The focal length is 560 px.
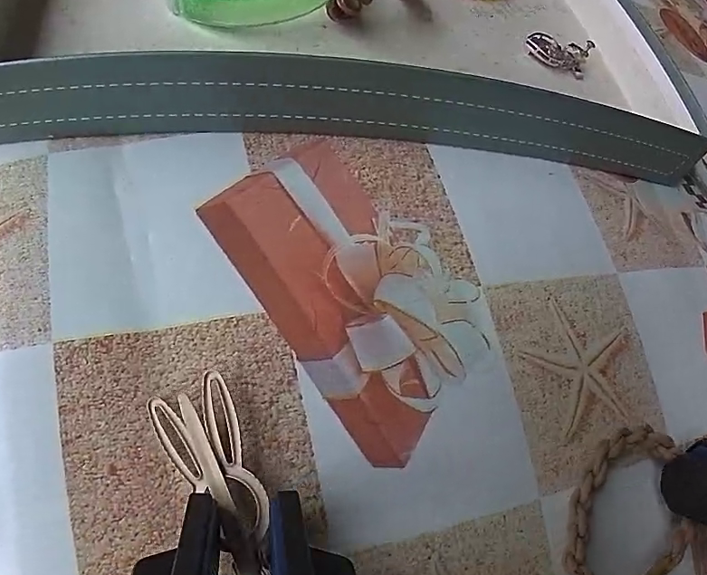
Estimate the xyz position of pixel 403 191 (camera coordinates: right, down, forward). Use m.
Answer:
(0.017, -0.032, 0.182)

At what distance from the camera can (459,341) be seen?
0.537 ft

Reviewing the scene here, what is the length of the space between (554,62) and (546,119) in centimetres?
7.0

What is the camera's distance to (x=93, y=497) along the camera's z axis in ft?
0.385

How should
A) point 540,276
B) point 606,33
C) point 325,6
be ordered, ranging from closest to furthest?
point 540,276 < point 325,6 < point 606,33

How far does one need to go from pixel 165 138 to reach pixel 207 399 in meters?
0.087

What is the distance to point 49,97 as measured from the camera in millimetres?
140

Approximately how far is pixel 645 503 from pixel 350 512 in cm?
10.4

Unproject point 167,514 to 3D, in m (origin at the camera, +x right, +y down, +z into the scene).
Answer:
(-0.044, 0.055, 0.121)

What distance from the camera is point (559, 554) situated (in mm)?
143

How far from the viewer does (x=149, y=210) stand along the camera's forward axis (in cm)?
15.6

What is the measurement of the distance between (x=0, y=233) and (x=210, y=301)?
0.067m

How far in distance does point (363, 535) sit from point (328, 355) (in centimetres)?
4.9

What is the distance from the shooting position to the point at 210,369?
0.459 feet

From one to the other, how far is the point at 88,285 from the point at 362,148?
0.326 feet

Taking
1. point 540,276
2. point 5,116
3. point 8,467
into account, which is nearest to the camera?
point 8,467

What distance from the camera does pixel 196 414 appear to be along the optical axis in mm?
134

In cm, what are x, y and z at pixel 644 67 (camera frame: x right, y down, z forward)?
(14.9, -11.3, 23.9)

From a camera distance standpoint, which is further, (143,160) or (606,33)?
(606,33)

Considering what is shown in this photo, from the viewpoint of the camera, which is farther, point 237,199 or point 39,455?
point 237,199

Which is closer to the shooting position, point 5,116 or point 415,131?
point 5,116

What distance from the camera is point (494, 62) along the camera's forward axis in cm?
22.5

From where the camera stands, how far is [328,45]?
201 millimetres
